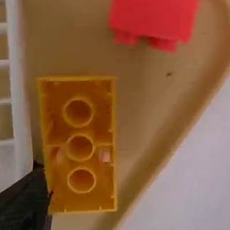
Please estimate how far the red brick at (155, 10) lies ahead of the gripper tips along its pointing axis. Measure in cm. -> That'd be 3.5 cm.
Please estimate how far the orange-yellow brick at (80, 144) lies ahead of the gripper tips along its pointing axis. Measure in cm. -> That'd be 2.9 cm.
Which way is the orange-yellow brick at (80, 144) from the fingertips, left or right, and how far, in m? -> Roughly 0.029 m to the left.
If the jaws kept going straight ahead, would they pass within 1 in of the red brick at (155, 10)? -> no
